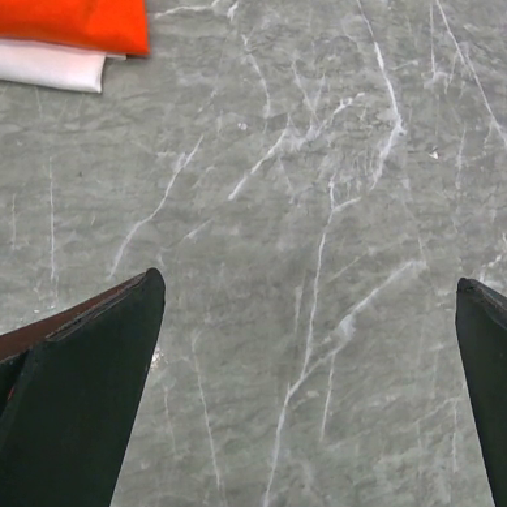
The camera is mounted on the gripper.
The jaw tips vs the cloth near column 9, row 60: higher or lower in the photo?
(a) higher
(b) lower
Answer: b
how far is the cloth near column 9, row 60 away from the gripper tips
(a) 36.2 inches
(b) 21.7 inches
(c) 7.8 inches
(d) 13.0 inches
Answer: d
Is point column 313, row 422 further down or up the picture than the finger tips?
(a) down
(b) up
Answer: a
